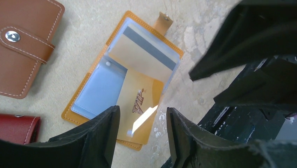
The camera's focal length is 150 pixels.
What left-right shift would put the TCP in line with the brown wallet at (24, 46)?
Answer:
Left: 4 in
What left-right shift would put the TCP in line with the dark red wallet at (17, 127)?
Answer:
Left: 4 in
Robot self-check: advance 3.7 in in gripper direction; still short of the brown wallet at (24, 46)? Answer yes or no.
Answer:
No
How far back from the lens is the gold credit card marked VIP at (140, 99)?
Answer:
Roughly 8 in
Does the extended centerline of the gripper come within 0.65 in of the gold credit card marked VIP at (140, 99)? Answer yes or no.
Answer:
No
